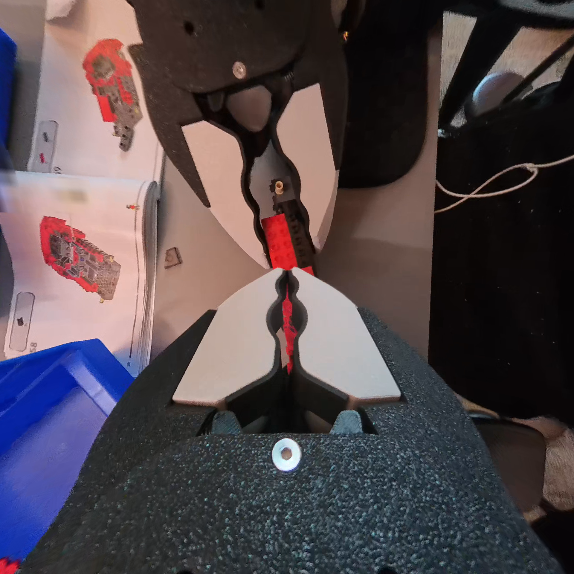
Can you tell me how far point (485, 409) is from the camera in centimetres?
33.1

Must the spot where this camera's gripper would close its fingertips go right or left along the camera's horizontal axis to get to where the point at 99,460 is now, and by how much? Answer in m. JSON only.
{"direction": "left", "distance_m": 0.041}

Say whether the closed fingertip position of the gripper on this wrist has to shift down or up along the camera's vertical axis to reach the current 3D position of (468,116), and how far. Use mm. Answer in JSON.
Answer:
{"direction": "up", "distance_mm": 624}

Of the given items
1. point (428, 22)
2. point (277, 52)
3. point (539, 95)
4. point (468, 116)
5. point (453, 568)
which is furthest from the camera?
point (468, 116)

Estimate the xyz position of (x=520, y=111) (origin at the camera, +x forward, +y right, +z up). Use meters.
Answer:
(0.248, 0.240, 0.181)

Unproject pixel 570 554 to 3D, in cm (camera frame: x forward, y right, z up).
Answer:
(16.8, 19.7, -18.6)

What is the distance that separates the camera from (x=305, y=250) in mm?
157

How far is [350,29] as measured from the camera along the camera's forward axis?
172 millimetres

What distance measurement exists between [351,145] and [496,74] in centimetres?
119.1

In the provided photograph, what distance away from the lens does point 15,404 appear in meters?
0.169

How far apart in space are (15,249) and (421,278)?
1.205ft

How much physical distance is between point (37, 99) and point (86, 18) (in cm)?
9.1

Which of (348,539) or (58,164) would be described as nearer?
(348,539)

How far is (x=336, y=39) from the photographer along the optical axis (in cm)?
10.8

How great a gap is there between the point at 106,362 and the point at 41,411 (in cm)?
9.4

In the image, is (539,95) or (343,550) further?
(539,95)

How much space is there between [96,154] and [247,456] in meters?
0.294

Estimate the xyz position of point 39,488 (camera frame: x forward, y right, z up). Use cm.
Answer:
(21.5, -22.1, -18.0)

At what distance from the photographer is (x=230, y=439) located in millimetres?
52

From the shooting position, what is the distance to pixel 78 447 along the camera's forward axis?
0.216 m

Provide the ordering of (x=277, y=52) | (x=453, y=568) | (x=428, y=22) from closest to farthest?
(x=453, y=568)
(x=277, y=52)
(x=428, y=22)

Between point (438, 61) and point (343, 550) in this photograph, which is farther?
point (438, 61)

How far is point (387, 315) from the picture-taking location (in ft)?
0.708

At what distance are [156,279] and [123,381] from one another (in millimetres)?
88

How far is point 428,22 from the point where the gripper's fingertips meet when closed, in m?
0.262

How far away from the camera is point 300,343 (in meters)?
0.081

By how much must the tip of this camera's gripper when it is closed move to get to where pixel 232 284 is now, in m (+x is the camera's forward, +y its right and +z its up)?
(0.077, -0.050, -0.006)
